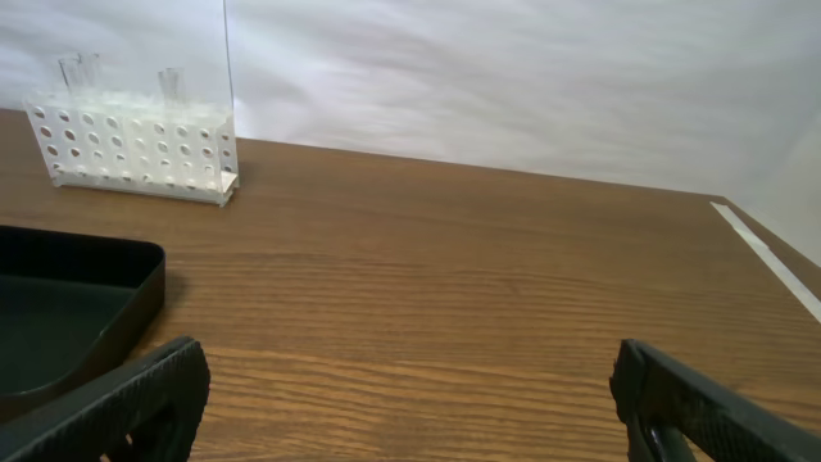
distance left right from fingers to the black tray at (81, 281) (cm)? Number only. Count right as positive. -26.0
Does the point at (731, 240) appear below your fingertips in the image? no
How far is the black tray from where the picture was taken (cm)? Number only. 32.7
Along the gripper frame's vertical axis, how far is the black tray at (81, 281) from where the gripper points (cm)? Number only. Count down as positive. 11.3
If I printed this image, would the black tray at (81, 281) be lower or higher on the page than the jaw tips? higher
